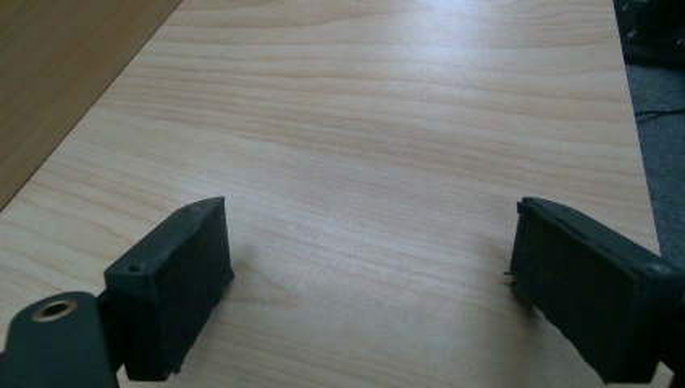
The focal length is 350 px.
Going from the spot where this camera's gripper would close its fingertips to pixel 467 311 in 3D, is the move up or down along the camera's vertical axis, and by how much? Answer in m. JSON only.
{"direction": "down", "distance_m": 0.026}

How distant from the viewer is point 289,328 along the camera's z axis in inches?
3.77

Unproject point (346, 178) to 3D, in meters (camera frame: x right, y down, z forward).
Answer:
(0.002, -0.005, 0.118)

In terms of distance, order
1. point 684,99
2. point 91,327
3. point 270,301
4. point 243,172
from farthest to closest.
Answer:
point 684,99 → point 243,172 → point 270,301 → point 91,327

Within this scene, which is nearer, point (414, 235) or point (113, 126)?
point (414, 235)

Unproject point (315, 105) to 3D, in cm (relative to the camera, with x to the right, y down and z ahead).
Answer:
(-1.0, -3.3, 13.4)

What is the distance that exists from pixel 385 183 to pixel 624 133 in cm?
8.9

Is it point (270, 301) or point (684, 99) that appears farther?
point (684, 99)

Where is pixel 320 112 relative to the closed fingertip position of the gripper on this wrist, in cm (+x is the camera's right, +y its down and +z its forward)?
(-1.7, -3.7, 2.0)

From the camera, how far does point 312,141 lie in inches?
4.95

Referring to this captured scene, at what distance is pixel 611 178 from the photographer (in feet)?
0.381

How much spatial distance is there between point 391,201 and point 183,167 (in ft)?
0.238

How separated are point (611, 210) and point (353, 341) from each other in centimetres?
9.1

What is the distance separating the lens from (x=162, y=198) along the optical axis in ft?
0.380

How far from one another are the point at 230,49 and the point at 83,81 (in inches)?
2.25

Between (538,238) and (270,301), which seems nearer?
(538,238)

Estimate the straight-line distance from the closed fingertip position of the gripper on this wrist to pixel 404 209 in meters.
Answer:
0.011

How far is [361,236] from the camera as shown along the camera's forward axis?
10.8 centimetres

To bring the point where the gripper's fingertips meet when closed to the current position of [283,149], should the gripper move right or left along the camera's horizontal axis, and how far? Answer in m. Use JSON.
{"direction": "left", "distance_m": 0.029}

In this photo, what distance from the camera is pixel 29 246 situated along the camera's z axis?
4.22 inches

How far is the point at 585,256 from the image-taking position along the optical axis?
2.58 inches

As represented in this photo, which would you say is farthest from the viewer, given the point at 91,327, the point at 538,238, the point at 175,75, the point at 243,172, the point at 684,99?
the point at 684,99

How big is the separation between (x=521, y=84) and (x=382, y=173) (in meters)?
0.070

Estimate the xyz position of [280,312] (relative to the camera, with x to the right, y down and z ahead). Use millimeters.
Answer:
(-17, 33, 98)

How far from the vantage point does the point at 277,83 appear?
139mm

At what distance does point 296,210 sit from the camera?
11.3cm

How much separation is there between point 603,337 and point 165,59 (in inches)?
6.65
